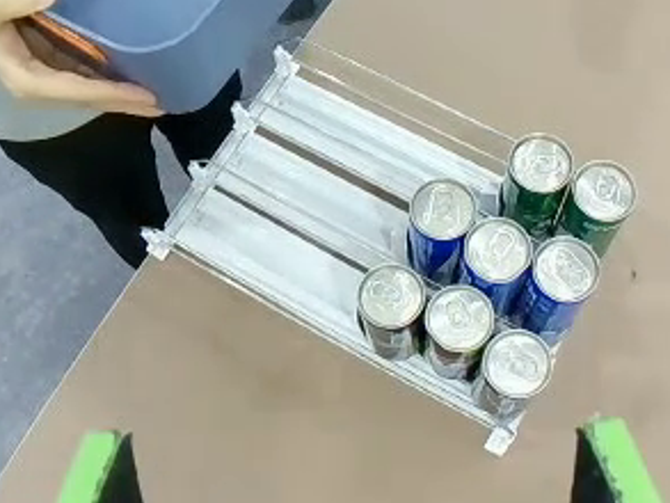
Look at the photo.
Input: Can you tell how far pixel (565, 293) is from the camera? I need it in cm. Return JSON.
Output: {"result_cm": 58.8}
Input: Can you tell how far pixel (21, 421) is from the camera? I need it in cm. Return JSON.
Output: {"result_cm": 164.3}
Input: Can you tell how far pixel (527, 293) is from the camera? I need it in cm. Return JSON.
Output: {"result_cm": 63.0}
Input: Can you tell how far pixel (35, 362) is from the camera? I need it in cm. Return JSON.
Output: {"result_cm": 168.8}
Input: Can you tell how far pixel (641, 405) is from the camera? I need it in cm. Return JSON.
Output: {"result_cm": 69.3}
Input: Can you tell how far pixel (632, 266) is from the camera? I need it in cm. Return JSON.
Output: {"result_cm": 73.6}
